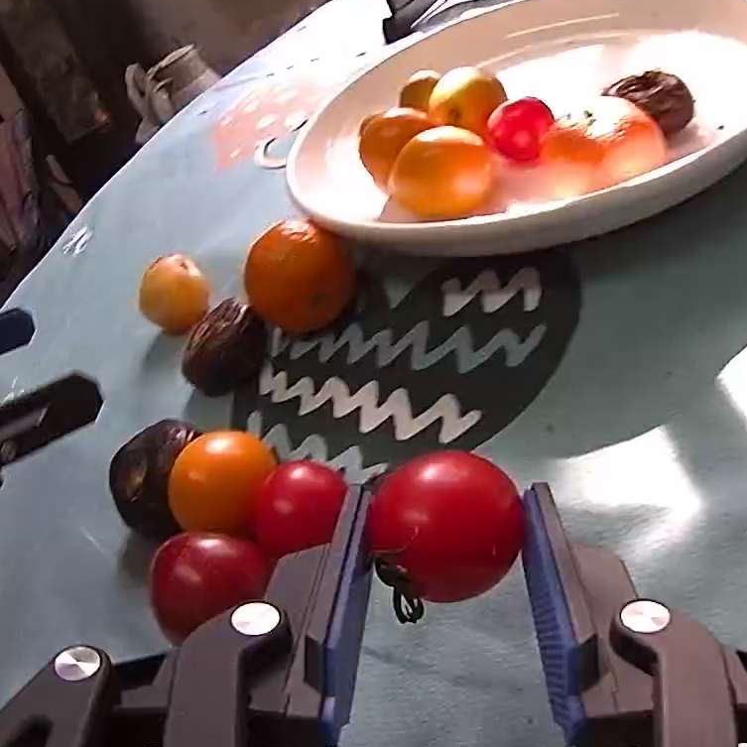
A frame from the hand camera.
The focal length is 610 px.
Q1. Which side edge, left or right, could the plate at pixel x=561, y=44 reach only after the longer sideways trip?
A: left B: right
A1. A

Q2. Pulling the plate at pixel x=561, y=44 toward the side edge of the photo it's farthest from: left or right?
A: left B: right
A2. A

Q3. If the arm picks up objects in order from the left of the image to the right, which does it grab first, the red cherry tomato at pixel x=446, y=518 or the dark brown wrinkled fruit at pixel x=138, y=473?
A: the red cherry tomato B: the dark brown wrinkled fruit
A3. B

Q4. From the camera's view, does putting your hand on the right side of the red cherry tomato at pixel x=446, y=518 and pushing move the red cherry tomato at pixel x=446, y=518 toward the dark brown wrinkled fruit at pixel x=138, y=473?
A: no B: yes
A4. B

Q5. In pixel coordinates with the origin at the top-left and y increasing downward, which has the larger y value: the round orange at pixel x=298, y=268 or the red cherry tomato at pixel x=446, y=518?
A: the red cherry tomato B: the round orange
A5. A

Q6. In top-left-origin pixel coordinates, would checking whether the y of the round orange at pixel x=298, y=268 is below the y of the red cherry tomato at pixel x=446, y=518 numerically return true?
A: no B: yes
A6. B

